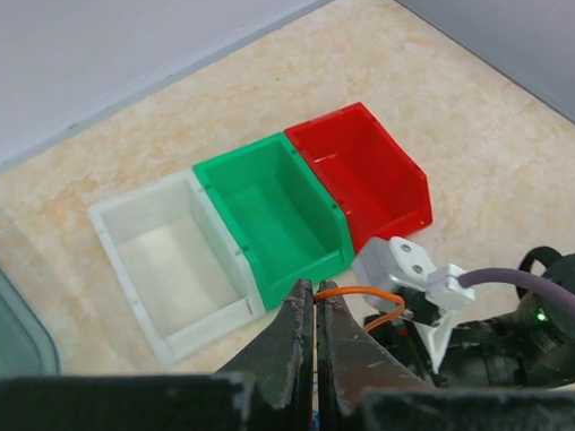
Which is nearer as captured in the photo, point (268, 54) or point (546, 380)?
point (546, 380)

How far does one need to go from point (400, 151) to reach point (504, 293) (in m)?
0.221

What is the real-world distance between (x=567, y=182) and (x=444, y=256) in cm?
24.9

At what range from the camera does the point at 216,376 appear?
0.112ft

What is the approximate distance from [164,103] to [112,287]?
11.50 inches

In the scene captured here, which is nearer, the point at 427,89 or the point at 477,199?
the point at 477,199

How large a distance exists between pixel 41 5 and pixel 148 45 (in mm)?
163

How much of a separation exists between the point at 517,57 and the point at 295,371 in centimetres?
92.6

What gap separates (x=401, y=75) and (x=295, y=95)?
0.605 ft

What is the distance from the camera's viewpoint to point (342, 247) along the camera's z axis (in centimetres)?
55.7

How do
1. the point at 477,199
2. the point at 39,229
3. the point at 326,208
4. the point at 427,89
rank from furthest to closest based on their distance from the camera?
the point at 427,89 > the point at 477,199 > the point at 39,229 > the point at 326,208

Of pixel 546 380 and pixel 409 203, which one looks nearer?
pixel 546 380

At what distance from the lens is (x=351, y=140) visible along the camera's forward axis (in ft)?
2.174

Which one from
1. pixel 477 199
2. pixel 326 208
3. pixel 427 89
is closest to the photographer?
pixel 326 208

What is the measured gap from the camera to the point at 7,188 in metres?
0.630

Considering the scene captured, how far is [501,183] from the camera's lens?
0.689 m

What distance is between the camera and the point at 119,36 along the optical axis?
2.186ft

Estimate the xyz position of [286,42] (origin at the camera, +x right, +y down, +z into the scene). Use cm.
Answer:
(0.1, -28.6, 81.8)

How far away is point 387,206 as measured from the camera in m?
0.642

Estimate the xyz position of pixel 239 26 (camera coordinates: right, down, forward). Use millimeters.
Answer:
(-77, -306, 806)

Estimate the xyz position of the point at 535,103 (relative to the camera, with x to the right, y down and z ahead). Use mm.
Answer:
(410, -185, 784)

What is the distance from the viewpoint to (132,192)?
1.794 feet

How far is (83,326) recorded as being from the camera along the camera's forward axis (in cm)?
54.1
